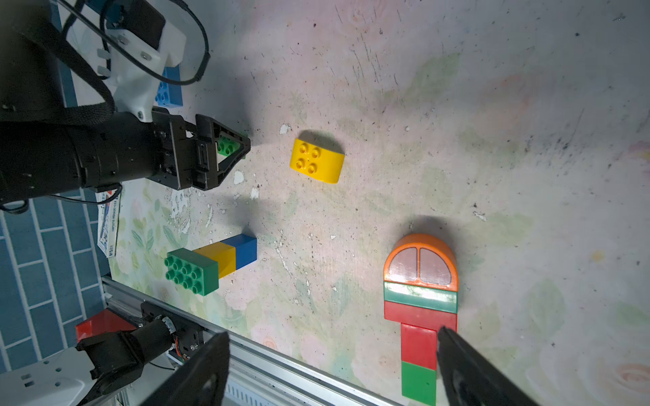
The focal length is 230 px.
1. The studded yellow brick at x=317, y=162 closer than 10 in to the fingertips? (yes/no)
yes
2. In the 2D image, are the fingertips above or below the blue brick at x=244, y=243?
below
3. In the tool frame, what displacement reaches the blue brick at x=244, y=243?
4.6 in left; 3.6 in down; 7.9 in forward
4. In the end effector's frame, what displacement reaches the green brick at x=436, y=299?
3.7 in right; 2.6 in down; 3.3 in forward
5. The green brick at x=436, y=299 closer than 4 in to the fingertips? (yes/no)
no
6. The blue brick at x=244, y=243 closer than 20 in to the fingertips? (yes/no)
yes
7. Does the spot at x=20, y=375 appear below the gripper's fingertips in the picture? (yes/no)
yes
